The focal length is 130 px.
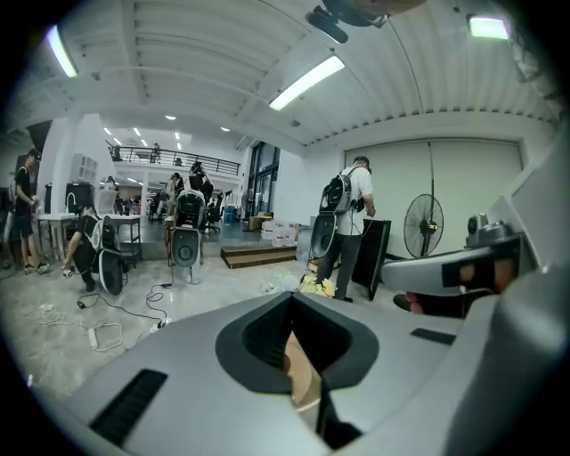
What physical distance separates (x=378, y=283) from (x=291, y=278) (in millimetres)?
1542

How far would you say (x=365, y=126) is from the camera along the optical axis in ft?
6.745

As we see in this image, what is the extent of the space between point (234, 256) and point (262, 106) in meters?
2.777

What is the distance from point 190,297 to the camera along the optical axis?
117.1 cm

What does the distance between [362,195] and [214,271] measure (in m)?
2.224

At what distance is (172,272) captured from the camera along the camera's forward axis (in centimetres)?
143.4

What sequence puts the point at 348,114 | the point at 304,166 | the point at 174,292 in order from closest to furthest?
the point at 174,292
the point at 348,114
the point at 304,166

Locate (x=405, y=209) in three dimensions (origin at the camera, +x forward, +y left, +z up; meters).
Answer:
(1.913, -2.072, 0.306)

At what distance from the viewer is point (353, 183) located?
125.5 cm

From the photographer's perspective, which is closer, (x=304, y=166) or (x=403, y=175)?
(x=403, y=175)

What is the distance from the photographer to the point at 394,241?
205.7 centimetres

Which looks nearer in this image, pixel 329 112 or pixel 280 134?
pixel 329 112

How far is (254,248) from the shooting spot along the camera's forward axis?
2696mm

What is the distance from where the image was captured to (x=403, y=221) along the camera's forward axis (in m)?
1.954

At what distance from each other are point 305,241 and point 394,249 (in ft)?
5.598

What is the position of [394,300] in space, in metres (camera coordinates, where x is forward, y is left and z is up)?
(1.400, -1.450, -0.996)

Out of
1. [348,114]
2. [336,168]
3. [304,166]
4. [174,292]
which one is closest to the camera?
[174,292]

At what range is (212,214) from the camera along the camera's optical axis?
342.7cm

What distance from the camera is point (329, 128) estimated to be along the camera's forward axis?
2399 mm

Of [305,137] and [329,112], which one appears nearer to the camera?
[329,112]

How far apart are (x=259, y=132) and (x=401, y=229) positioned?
11.211 ft

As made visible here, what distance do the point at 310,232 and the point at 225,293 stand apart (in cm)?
176.3

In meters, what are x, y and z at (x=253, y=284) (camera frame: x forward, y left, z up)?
(1.697, 0.460, -0.773)
